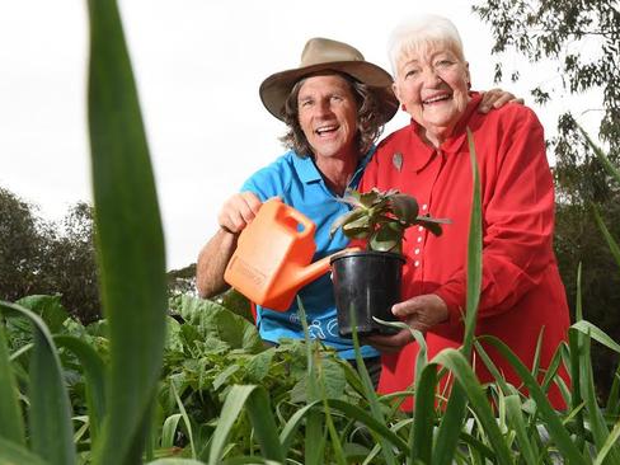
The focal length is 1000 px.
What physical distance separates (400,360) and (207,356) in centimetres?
159

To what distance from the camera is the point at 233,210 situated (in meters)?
3.47

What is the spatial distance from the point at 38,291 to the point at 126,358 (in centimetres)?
3092

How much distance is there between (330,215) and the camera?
3.68m

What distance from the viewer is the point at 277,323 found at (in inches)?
143

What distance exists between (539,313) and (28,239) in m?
28.9

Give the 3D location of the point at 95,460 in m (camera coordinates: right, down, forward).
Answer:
(-0.08, 0.08, 0.36)

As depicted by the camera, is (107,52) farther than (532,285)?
No

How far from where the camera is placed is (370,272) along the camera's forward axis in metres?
2.64

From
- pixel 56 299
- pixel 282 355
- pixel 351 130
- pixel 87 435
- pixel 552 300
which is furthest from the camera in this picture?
pixel 351 130

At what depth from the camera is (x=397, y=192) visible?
2.81 metres

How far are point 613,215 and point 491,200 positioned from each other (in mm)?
25201

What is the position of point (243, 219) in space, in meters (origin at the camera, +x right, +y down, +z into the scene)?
(-0.23, -0.05, 3.45)

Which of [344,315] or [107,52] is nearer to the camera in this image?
[107,52]

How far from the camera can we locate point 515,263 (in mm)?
2932

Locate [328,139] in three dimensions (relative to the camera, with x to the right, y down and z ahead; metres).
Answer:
(0.07, -0.35, 3.78)

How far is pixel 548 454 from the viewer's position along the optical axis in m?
1.06

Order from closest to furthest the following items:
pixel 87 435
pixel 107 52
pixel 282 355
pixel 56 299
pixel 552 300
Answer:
pixel 107 52, pixel 87 435, pixel 282 355, pixel 56 299, pixel 552 300

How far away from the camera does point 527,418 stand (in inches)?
45.2

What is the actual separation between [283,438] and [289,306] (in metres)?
2.77

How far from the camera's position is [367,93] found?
4.00 metres

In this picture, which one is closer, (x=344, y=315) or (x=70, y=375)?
(x=70, y=375)

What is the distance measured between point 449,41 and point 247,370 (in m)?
2.12
